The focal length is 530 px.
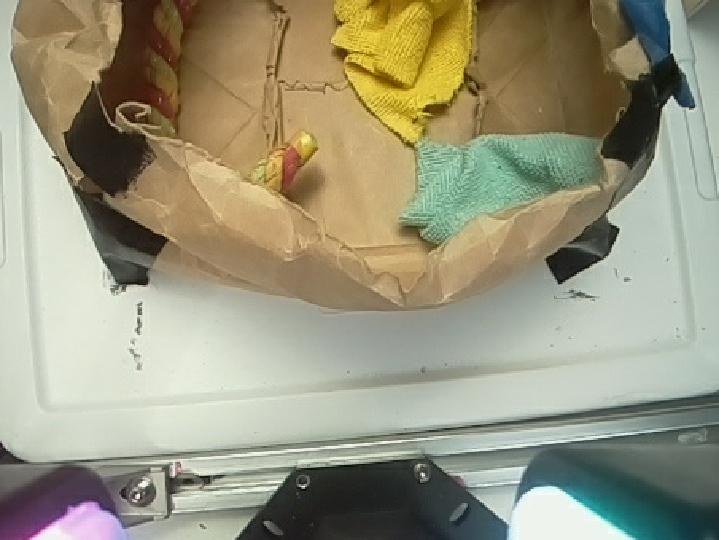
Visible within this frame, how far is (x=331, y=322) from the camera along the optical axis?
0.282m

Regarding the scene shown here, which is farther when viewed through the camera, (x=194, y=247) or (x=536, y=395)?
(x=536, y=395)

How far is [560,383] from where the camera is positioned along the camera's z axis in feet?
0.938

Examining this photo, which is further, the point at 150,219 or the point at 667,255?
the point at 667,255

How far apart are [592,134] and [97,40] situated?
9.43 inches

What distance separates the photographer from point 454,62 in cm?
29.5

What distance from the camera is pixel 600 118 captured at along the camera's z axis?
28.1 centimetres

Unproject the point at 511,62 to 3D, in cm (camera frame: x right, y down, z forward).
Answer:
(8.5, -11.5, 30.6)

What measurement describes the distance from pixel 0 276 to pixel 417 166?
9.49 inches

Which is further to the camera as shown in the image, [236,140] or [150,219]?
[236,140]

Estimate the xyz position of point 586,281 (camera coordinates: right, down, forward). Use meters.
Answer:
(0.123, 0.006, 0.296)

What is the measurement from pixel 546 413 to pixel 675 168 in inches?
6.22

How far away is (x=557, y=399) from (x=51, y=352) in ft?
0.909

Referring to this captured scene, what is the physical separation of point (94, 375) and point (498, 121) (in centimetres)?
26.1

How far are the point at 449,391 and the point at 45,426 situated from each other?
221 millimetres

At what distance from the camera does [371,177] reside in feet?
0.959

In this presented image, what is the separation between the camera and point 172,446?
0.267 metres

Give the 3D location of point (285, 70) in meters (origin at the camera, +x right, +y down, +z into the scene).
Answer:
(-0.041, -0.112, 0.299)

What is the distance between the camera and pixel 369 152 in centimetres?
29.4

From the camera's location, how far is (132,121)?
0.163 meters

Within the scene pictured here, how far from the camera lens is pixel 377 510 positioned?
25.6 cm
